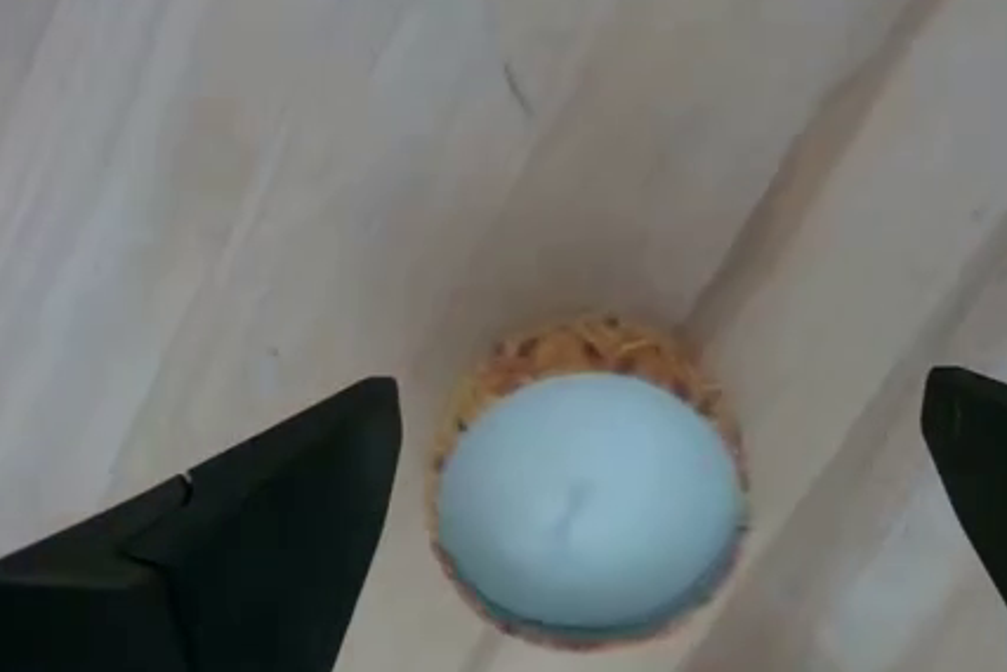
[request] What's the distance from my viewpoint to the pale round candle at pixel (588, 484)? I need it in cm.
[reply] Approximately 14.0 cm.
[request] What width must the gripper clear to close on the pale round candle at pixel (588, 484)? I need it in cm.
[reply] Looks like 5.6 cm.
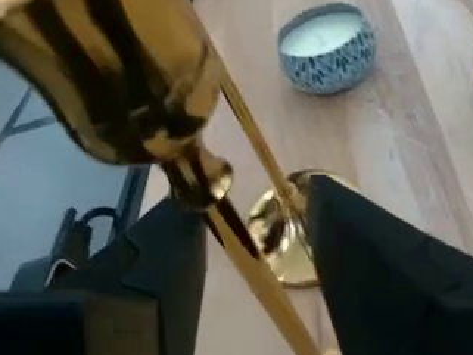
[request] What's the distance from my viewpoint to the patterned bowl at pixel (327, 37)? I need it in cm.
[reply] Approximately 29.6 cm.
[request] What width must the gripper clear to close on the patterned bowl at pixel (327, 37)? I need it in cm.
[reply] Looks like 5.8 cm.
